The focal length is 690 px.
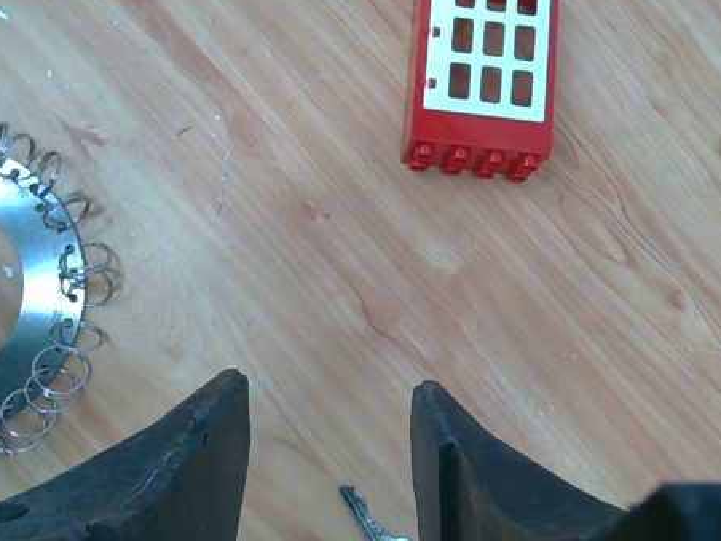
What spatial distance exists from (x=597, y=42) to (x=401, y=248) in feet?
0.486

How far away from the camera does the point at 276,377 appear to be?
31.1cm

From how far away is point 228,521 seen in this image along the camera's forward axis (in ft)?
0.401

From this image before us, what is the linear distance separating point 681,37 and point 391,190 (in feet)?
0.569

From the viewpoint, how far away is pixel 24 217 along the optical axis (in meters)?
0.313

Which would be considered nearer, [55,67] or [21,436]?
[21,436]

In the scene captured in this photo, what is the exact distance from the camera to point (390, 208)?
0.329 m

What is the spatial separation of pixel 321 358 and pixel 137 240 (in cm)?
10.1

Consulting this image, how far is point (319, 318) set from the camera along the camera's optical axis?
1.041 ft

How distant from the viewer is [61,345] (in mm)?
305

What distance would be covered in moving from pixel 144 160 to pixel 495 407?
20.1 centimetres

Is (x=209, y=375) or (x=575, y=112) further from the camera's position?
(x=575, y=112)

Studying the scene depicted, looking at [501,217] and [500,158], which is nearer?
[500,158]

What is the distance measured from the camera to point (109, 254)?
31.4 cm

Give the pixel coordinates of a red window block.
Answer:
[488,66]

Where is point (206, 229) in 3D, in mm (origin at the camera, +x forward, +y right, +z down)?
(320, -72, -19)

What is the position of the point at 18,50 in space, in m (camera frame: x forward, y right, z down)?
(0.328, -0.163, -0.104)

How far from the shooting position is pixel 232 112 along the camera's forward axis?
33.1cm
